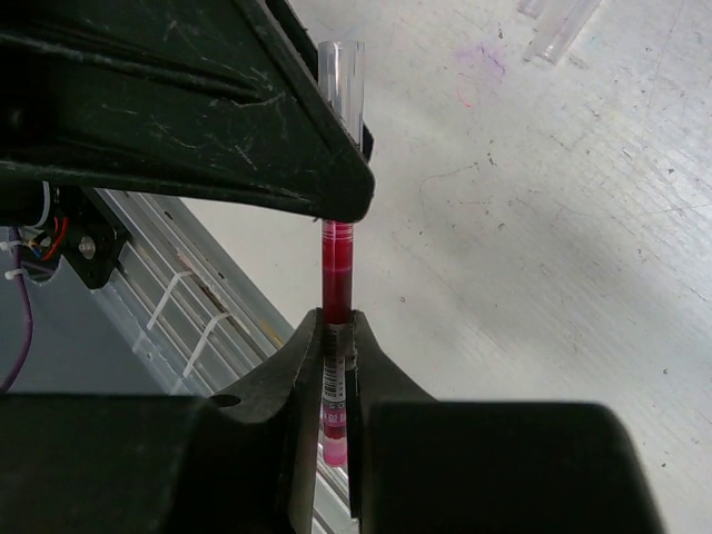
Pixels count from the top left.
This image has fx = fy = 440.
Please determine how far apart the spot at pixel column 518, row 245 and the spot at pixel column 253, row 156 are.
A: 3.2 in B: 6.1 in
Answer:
B
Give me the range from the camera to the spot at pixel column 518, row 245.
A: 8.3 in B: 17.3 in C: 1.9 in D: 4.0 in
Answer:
A
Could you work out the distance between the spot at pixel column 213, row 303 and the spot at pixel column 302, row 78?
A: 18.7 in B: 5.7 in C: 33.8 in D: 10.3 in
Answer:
D
